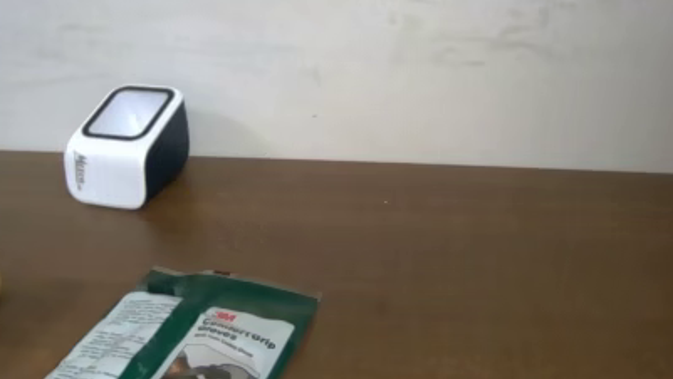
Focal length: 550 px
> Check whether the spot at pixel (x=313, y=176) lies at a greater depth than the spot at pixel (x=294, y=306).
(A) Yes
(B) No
A
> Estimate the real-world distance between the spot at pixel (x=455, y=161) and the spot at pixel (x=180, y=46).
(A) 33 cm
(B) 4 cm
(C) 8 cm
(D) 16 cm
A
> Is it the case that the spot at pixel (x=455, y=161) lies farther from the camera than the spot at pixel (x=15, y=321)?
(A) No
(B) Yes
B
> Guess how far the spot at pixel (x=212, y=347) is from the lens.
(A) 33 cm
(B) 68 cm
A
